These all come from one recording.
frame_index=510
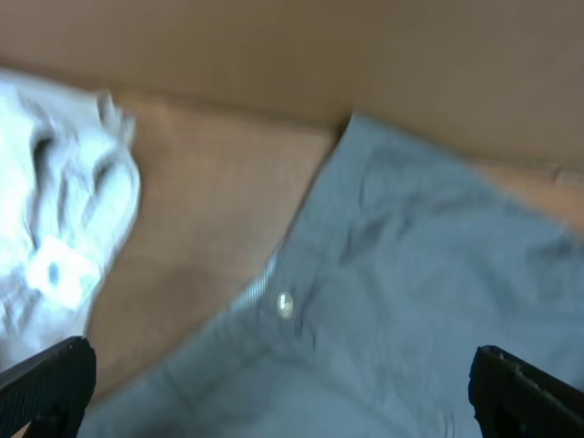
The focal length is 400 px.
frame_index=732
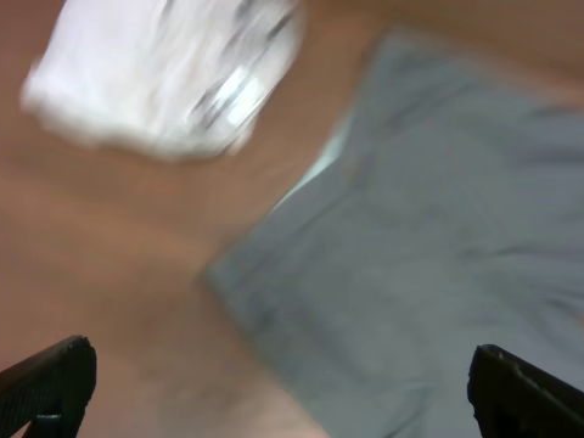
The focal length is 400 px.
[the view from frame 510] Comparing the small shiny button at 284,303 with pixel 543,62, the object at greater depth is the small shiny button at 284,303.
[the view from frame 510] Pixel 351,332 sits 0.370 m from the camera.
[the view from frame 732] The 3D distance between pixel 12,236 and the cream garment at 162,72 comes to 0.270 m.
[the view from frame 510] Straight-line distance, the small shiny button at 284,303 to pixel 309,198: 0.106 m.
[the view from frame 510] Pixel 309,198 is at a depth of 0.398 m.
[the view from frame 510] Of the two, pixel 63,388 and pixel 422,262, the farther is pixel 422,262.
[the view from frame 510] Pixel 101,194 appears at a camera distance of 0.350 m.
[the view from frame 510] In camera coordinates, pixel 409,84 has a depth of 0.334 m.
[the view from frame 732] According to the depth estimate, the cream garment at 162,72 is 0.472 m from the camera.
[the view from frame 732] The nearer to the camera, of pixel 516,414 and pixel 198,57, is pixel 516,414.
